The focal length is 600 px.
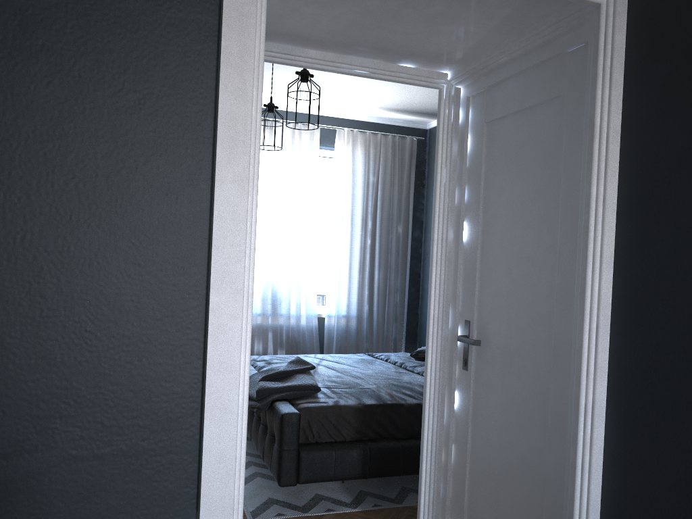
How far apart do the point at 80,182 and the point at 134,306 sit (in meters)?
0.29

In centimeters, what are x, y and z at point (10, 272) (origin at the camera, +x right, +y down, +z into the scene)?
(-70, 1, 125)

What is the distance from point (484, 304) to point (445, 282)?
25 centimetres

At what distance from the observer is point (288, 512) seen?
10.8 feet

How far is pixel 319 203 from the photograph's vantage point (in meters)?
6.66

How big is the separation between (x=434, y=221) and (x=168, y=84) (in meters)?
1.52

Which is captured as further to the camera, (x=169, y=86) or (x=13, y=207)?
(x=169, y=86)

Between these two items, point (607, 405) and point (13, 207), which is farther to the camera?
point (607, 405)

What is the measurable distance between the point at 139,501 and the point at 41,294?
509mm

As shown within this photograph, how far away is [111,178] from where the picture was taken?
131 centimetres

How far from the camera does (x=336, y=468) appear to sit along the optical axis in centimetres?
334

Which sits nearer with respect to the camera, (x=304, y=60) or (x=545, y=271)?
(x=545, y=271)

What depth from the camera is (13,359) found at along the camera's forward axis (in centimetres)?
125

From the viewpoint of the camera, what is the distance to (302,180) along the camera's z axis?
616 centimetres

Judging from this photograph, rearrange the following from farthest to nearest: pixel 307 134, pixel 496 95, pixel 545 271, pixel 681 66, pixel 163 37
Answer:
1. pixel 307 134
2. pixel 496 95
3. pixel 545 271
4. pixel 681 66
5. pixel 163 37

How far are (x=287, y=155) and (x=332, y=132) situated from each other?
0.67 metres

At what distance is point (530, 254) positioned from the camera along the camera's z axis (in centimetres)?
214

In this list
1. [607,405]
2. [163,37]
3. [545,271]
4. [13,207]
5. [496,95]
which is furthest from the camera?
[496,95]

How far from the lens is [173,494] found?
4.50ft

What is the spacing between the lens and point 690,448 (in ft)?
4.80

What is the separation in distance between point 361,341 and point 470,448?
154 inches

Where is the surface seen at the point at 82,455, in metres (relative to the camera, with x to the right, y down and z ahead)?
(-0.57, 0.41, 1.30)

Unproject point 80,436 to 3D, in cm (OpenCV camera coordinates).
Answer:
(-58, 36, 130)
